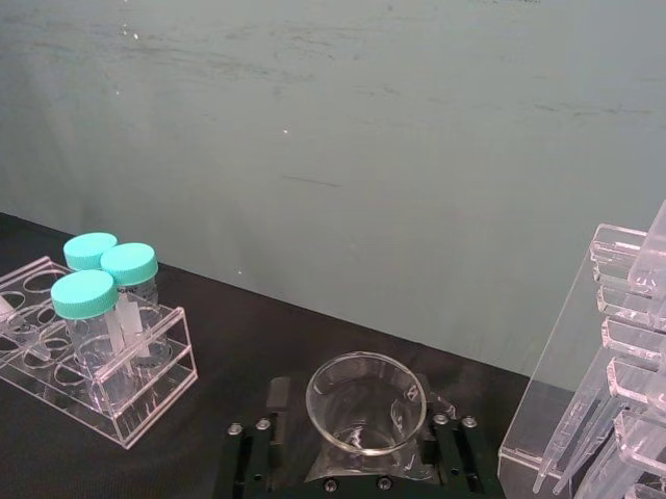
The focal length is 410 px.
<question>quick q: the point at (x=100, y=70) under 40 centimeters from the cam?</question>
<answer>No.</answer>
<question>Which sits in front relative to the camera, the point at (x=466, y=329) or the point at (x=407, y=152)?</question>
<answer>The point at (x=407, y=152).</answer>
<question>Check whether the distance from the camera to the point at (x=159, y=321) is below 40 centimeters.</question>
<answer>Yes.</answer>
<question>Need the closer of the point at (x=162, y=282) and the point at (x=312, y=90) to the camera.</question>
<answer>The point at (x=162, y=282).</answer>
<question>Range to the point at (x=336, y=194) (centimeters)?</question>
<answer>76.7 centimeters.</answer>
